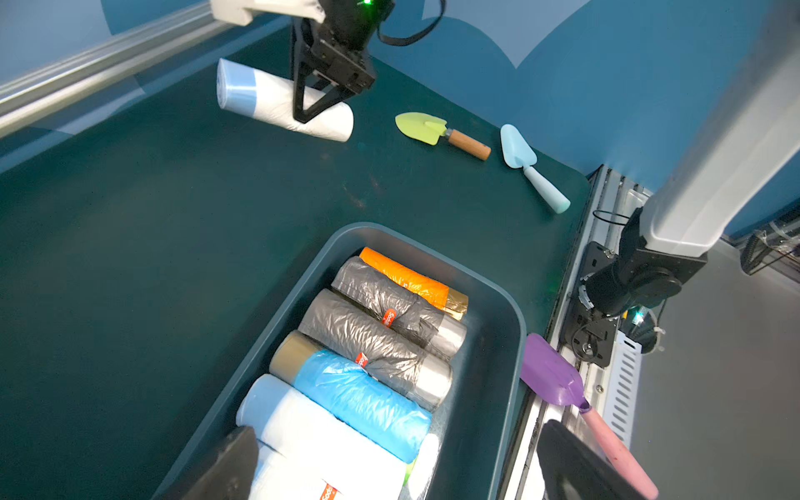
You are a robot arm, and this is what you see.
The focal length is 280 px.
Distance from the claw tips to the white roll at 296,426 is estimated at 17 centimetres.
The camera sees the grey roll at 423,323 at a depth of 29 centimetres.
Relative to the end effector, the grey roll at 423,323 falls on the right.
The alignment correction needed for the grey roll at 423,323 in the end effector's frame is 3 centimetres right and 9 centimetres down.
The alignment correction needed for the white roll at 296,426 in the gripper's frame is 8 centimetres left and 12 centimetres down.
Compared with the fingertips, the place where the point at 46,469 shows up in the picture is lower.
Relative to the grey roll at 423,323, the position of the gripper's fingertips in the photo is lower.
